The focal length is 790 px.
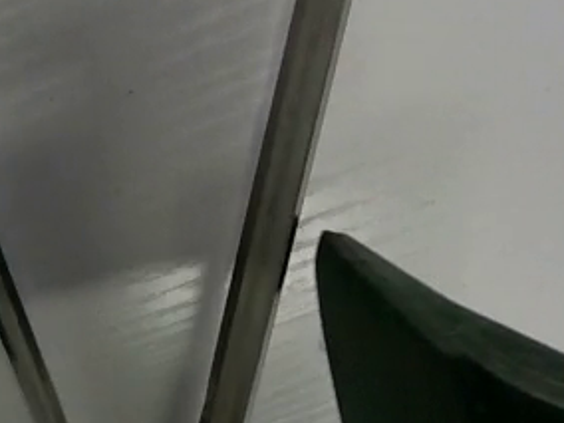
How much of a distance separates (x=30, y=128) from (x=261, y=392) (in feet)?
0.251

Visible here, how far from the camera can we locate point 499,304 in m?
0.183

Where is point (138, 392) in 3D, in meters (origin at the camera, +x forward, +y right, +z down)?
(0.166, -0.031, 0.038)

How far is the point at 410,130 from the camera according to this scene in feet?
0.532

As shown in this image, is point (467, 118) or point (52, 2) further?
point (467, 118)

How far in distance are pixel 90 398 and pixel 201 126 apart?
62mm

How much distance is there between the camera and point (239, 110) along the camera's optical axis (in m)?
0.151

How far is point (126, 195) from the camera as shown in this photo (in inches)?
5.91

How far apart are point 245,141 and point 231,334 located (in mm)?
42

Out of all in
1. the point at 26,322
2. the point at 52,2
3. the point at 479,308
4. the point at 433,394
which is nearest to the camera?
the point at 433,394

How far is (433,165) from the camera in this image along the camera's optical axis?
0.167m

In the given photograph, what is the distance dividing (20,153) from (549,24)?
106 millimetres

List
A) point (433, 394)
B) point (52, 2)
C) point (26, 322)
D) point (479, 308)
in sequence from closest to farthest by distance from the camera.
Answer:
point (433, 394), point (52, 2), point (26, 322), point (479, 308)

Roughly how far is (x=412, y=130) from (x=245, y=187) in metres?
0.035

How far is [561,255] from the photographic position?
0.601 ft

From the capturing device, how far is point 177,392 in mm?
169

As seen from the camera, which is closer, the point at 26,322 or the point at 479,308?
the point at 26,322

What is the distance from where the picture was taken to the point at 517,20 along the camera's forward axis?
0.526 ft

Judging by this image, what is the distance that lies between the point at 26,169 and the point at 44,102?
13 mm

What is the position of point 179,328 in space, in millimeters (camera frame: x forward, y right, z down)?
(164, -21, 24)

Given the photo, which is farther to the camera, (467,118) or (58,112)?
(467,118)

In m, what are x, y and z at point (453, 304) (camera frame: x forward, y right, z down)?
(0.113, 0.023, 0.012)

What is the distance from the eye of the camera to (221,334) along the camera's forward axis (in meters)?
0.168
